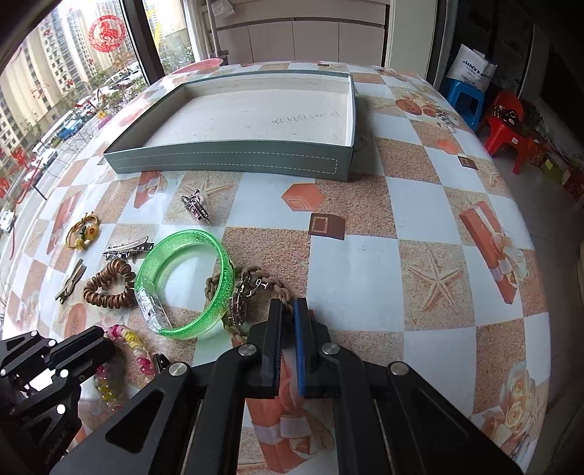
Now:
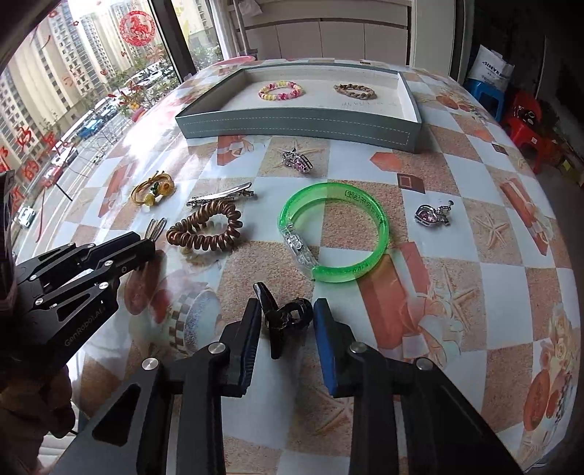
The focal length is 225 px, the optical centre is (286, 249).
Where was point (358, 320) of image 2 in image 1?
hidden
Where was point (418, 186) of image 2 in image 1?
[335, 230]
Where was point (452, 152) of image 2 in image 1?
[399, 173]
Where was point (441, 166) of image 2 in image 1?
[379, 196]
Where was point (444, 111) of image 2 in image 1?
[402, 119]
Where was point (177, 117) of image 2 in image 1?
[105, 153]
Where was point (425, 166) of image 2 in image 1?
[355, 198]
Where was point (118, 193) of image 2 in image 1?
[61, 229]
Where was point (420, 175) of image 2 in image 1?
[344, 213]
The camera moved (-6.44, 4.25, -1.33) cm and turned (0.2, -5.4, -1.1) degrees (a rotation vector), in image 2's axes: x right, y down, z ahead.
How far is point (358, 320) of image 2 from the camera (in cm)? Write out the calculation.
In image 1: hidden, so can't triangulate
Depth: about 12.3 cm
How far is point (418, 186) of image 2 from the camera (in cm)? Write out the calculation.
In image 1: (335, 230)
Lens distortion: too large to triangulate
Depth: about 16.5 cm
